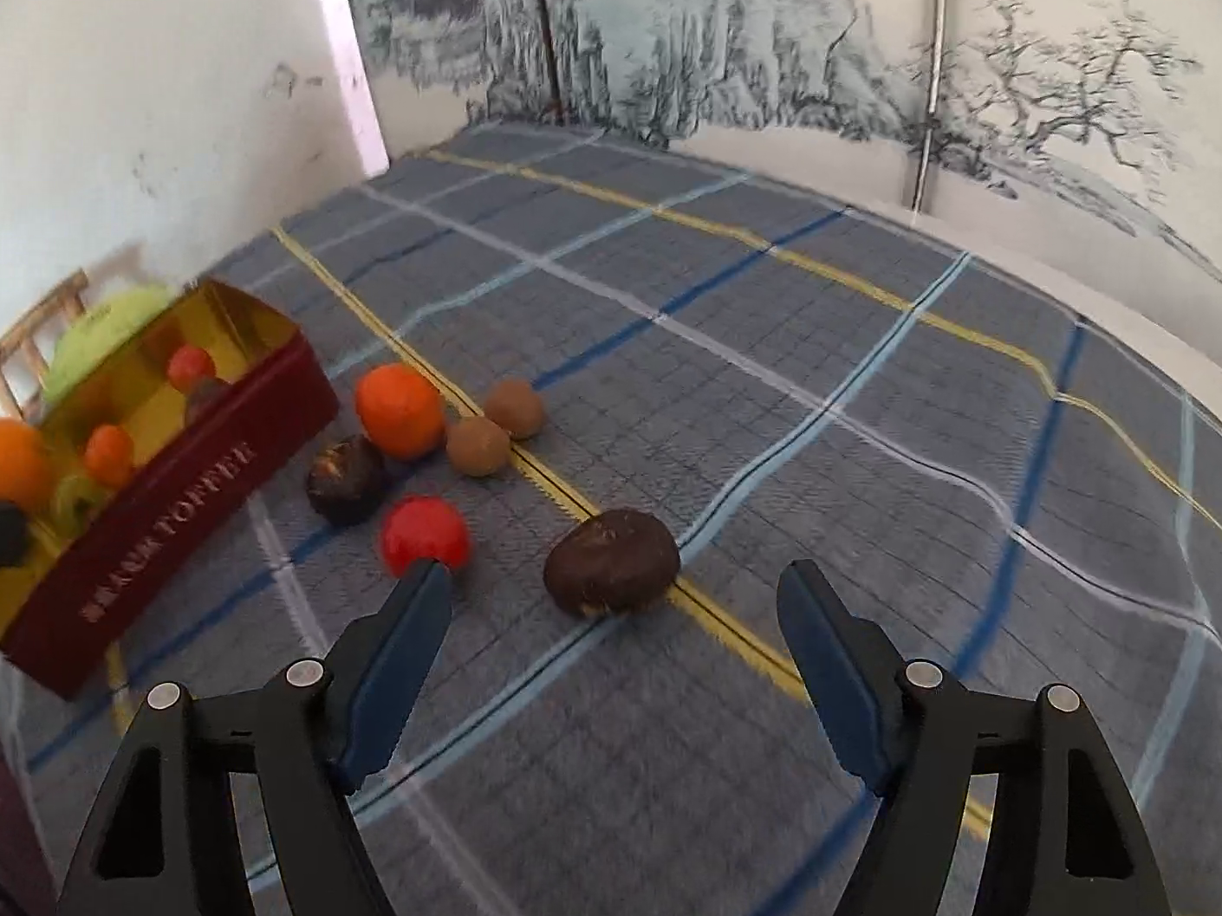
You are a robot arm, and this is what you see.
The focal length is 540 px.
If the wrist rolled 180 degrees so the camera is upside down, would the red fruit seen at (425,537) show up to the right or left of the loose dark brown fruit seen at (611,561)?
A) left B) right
B
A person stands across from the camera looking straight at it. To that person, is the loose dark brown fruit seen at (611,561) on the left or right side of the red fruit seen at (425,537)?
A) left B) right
A
